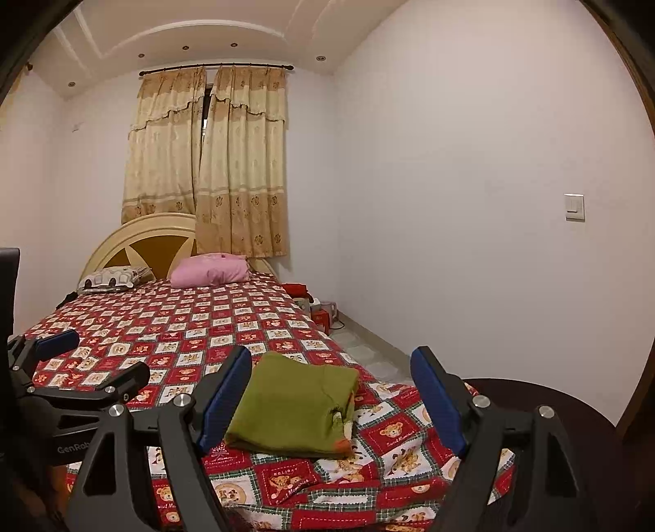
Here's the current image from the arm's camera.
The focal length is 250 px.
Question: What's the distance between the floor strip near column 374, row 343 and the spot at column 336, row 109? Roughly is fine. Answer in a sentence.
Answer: Taking depth into account, the floor strip near column 374, row 343 and the spot at column 336, row 109 are 2.3 m apart.

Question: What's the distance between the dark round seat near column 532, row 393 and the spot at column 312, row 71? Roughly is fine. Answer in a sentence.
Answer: Taking depth into account, the dark round seat near column 532, row 393 and the spot at column 312, row 71 are 3.2 m apart.

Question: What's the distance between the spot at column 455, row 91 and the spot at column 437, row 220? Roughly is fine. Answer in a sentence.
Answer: Taking depth into account, the spot at column 455, row 91 and the spot at column 437, row 220 are 0.8 m apart.

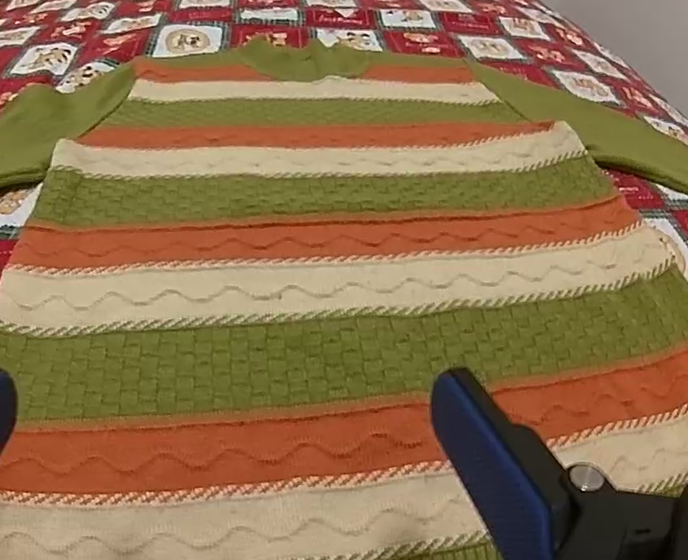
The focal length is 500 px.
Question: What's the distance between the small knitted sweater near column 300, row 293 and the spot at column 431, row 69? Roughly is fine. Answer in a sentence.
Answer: Taking depth into account, the small knitted sweater near column 300, row 293 and the spot at column 431, row 69 are 0.3 m apart.

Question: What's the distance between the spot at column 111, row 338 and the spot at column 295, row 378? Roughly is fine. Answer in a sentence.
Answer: Taking depth into account, the spot at column 111, row 338 and the spot at column 295, row 378 are 0.1 m apart.

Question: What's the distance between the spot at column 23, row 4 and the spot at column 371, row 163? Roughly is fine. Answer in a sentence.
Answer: Taking depth into account, the spot at column 23, row 4 and the spot at column 371, row 163 are 0.8 m apart.

